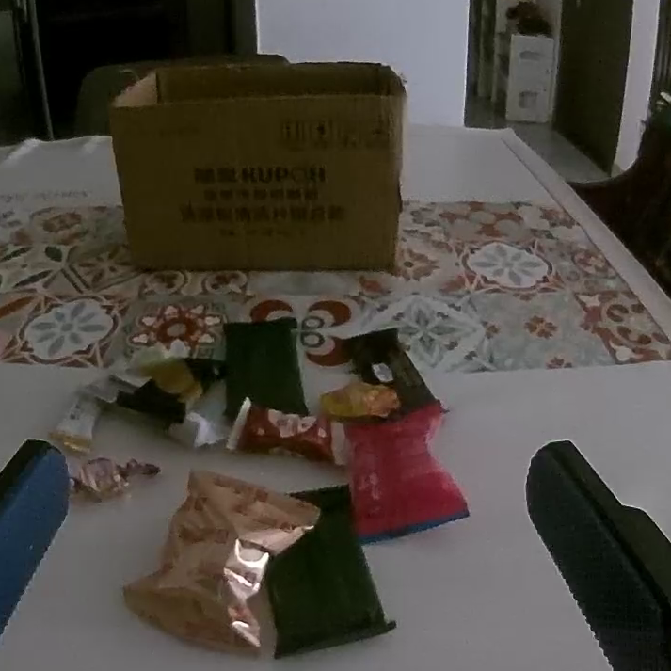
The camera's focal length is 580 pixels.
Would cropping away the right half of this picture keep the small wrapped candy at x=102, y=477 in view?

Yes

Which direction, left or right, would a camera pan that heads toward the small wrapped candy at x=102, y=477?

Left

Which side of centre would the copper foil bag at x=218, y=559 appear on in a copy of this photo wrongly mirrored left-to-right twice, left or right?

Left

